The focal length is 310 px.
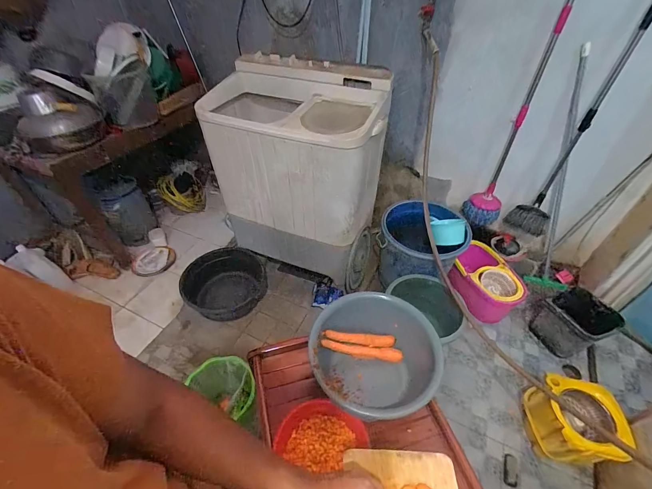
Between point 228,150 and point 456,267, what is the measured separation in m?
1.242

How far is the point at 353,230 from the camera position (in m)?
1.400

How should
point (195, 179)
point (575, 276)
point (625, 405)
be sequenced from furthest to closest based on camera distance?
point (195, 179)
point (575, 276)
point (625, 405)

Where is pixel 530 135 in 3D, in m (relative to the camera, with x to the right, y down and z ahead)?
(1.018, -0.542, 1.552)

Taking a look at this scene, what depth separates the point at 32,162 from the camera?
4.269 feet

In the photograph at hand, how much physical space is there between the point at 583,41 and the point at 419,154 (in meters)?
0.866

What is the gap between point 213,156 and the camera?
135.0 cm

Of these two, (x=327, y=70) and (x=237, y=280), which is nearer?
(x=327, y=70)

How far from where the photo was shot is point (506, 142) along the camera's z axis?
1.659 m

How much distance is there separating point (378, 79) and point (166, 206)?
5.156 feet

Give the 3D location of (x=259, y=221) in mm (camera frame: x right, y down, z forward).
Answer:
(-324, -112, 1526)

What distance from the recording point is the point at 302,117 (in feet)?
3.898

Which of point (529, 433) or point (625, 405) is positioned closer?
point (529, 433)

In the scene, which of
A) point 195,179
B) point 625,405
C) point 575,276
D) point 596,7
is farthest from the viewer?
point 195,179

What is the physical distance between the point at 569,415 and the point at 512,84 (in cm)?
147.8

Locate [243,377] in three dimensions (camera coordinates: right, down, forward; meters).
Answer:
(-0.311, 0.499, 1.170)

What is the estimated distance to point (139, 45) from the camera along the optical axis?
4.548 ft

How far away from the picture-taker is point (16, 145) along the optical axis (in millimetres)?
1247

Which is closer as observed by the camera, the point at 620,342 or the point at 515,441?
the point at 515,441

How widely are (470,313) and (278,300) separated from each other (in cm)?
101.7

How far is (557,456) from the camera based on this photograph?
1.115 m

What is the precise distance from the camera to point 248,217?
1535 millimetres

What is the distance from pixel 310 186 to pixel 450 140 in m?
1.034
